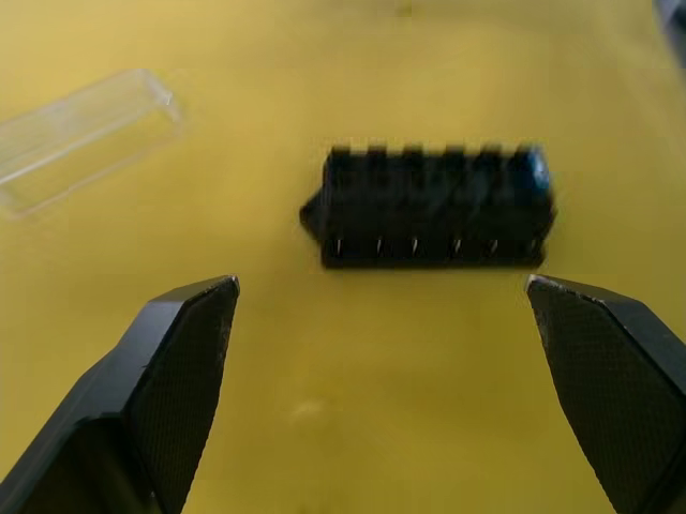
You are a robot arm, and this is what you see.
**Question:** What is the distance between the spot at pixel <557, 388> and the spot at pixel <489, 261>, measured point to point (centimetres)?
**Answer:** 9.1 centimeters

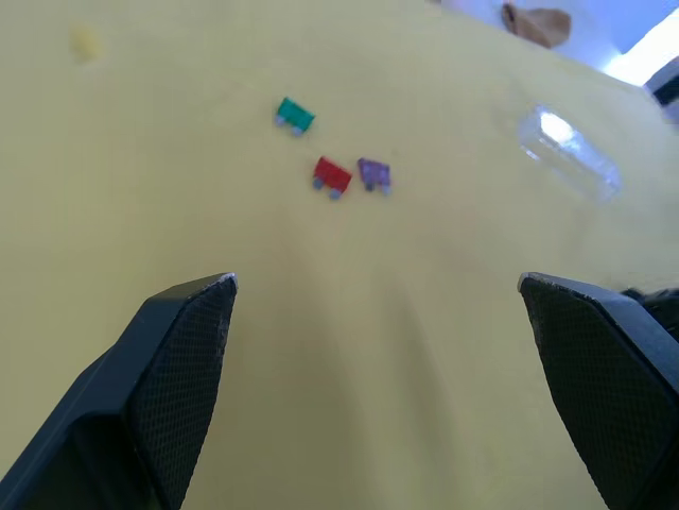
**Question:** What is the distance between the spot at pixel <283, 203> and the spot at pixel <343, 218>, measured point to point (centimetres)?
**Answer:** 3.1 centimeters

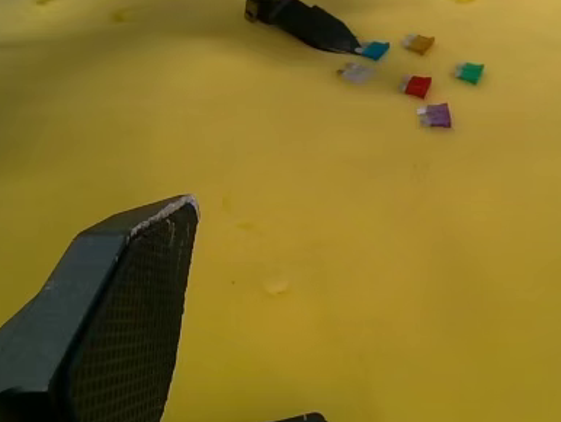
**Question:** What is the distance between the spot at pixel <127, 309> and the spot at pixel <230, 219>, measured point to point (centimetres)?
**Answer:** 21.8 centimeters

